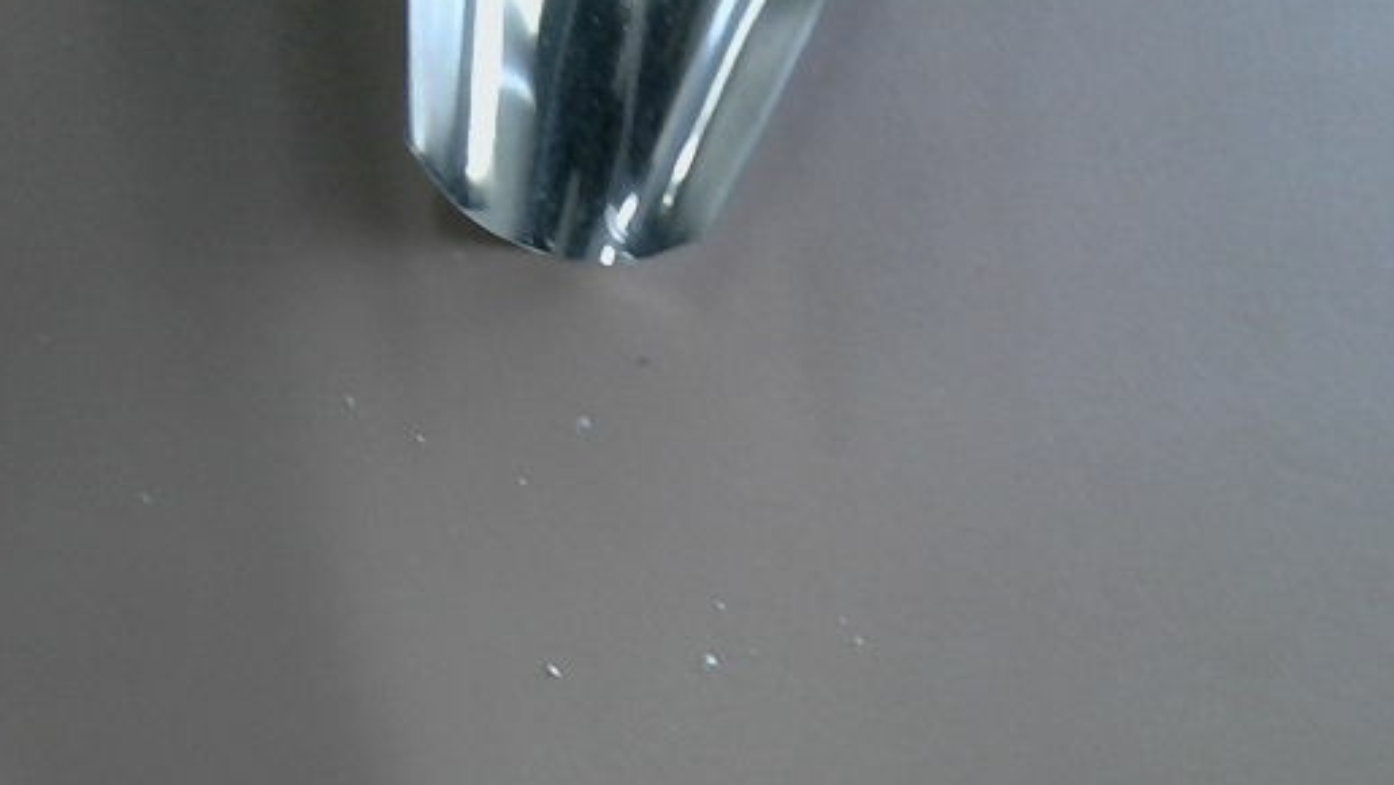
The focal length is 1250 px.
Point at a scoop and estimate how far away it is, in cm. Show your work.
Location: (604, 47)
Opposite edges: (410, 82), (783, 82)
Size in the image = 783 − 410 = 373 px
True size ≈ 8.6 cm
Distance = focal length × true size ÷ size in the image = 1250 × 8.6 ÷ 373 = 28.8 cm
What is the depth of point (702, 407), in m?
0.306
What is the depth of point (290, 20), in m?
0.283
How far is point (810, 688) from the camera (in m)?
0.320
